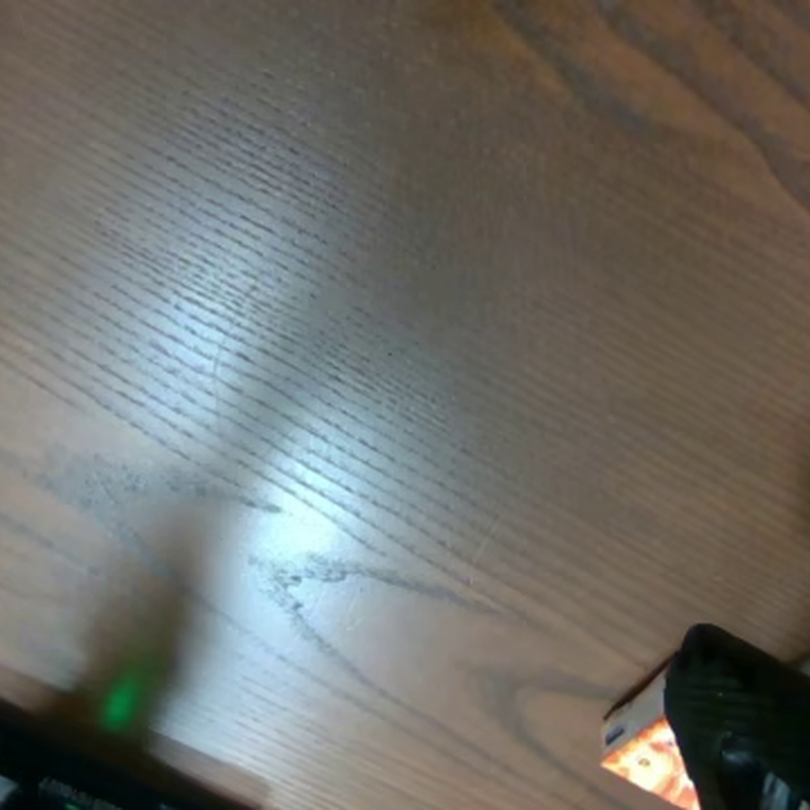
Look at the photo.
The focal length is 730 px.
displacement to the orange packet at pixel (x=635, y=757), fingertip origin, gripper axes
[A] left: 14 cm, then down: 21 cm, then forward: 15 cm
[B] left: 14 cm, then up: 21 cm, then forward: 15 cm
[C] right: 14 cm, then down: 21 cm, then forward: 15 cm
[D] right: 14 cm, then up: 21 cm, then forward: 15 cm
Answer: [C] right: 14 cm, then down: 21 cm, then forward: 15 cm
